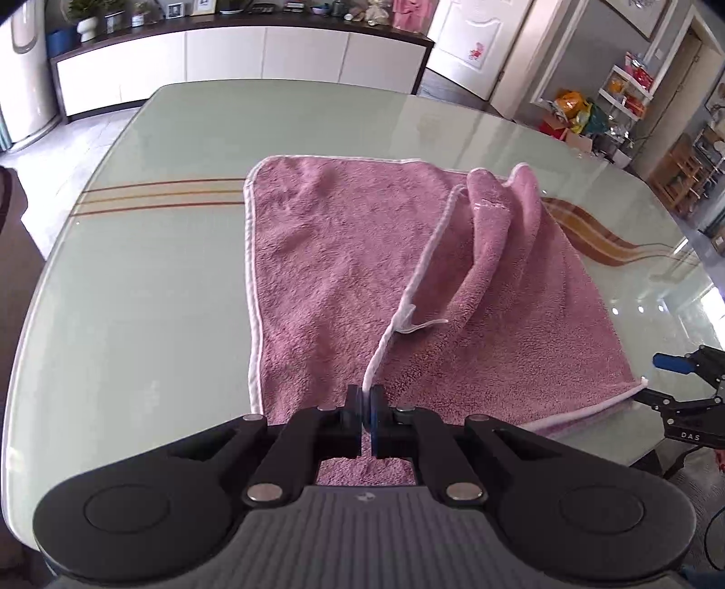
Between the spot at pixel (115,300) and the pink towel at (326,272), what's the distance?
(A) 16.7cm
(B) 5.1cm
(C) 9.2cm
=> (A)
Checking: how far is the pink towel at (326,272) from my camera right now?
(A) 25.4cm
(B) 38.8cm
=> (A)
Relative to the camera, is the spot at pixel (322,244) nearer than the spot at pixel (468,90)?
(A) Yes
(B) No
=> (A)
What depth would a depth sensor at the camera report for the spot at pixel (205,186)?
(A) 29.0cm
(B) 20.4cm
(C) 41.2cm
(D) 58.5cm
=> (A)
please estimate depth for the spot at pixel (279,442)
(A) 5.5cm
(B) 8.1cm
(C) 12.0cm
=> (B)
